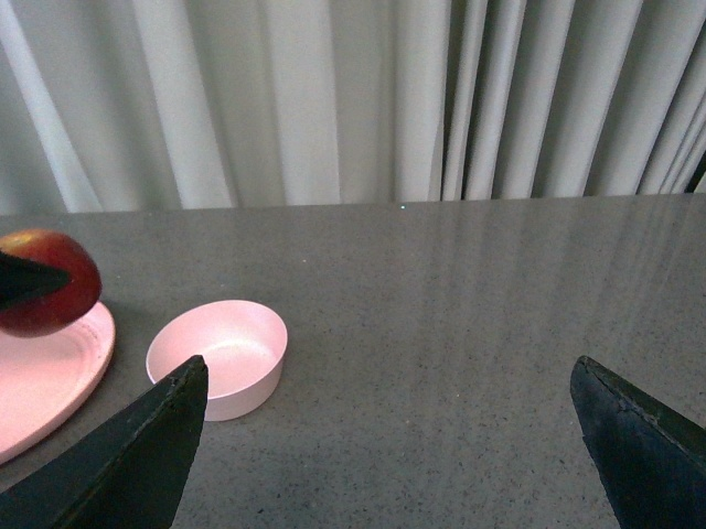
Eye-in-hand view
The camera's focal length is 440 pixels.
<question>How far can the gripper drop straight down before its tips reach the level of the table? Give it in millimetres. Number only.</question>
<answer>232</answer>
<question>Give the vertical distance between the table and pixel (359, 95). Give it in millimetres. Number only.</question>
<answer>178</answer>
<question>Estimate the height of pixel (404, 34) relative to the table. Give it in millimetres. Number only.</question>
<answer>259</answer>
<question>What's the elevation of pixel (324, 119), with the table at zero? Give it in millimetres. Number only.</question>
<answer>145</answer>
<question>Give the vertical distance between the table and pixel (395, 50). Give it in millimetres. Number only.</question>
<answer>237</answer>
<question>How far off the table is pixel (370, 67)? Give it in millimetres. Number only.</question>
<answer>216</answer>
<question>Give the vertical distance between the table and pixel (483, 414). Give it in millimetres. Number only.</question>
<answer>0</answer>
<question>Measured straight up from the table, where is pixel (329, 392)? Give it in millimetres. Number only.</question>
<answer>0</answer>
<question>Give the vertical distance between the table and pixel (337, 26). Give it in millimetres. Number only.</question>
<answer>269</answer>
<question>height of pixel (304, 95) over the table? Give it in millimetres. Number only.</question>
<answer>181</answer>
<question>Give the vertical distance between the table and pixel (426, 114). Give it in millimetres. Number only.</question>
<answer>154</answer>
